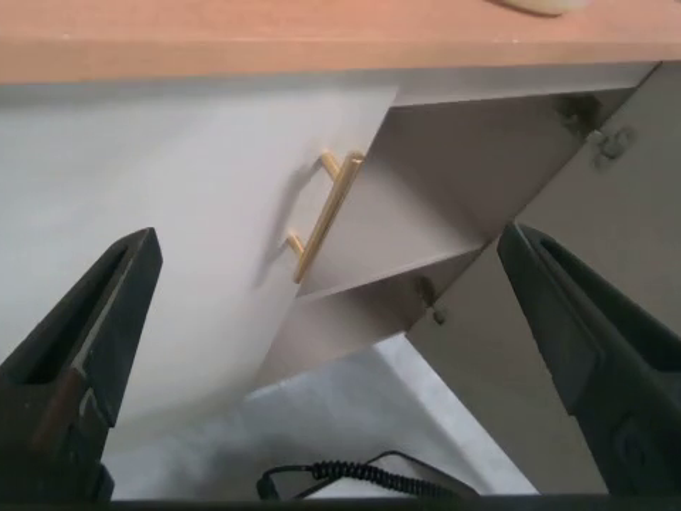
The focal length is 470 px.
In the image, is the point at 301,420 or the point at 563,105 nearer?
the point at 563,105

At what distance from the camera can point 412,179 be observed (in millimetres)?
802

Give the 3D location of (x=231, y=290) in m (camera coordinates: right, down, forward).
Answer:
(-0.095, 0.030, 0.397)

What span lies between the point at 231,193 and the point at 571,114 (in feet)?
1.584

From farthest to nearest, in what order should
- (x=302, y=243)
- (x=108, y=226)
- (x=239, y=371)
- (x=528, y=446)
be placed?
(x=528, y=446), (x=239, y=371), (x=302, y=243), (x=108, y=226)

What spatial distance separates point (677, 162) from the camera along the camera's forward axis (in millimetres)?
520

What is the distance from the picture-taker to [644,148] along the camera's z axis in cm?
53.9

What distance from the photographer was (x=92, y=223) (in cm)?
25.1

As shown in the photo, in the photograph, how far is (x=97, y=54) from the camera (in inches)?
6.39

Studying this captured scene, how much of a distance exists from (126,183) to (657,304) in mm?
584

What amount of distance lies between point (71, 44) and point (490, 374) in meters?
0.805

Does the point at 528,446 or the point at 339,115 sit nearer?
the point at 339,115

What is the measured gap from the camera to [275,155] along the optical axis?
0.283 meters

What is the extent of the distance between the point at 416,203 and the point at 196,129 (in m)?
0.572

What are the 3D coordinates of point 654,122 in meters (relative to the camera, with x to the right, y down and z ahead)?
(0.336, -0.143, 0.528)

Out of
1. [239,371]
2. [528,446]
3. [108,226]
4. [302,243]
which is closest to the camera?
[108,226]

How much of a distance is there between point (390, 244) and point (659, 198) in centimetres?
31.9

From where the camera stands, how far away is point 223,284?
0.381 metres

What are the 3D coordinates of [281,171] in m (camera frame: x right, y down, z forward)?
(-0.038, -0.055, 0.299)

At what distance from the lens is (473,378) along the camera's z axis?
33.90 inches

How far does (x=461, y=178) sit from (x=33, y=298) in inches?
25.01

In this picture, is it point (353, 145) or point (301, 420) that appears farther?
point (301, 420)

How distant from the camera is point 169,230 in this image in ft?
0.952
